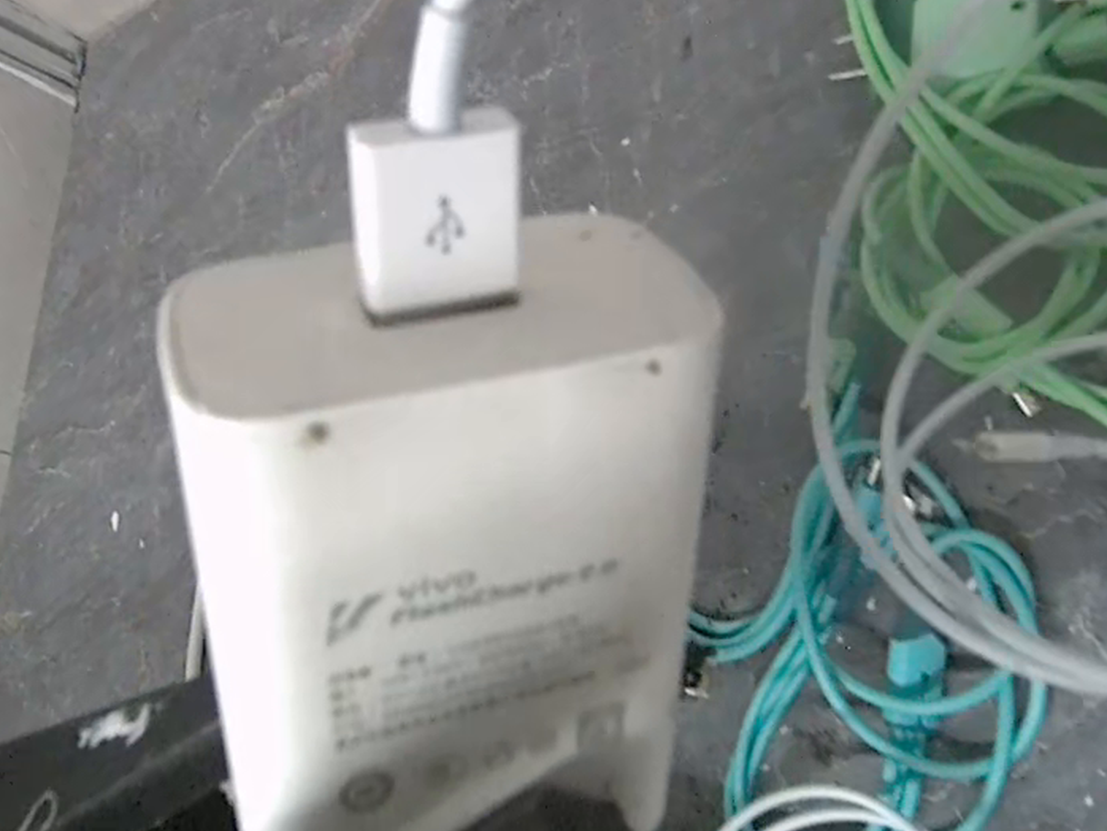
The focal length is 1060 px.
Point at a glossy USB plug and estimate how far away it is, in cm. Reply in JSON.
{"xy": [436, 222], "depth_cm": 8.6}
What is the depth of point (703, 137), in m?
0.377
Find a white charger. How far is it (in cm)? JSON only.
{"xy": [444, 582], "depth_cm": 8.6}
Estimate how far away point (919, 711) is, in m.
0.266
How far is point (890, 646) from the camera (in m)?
0.280
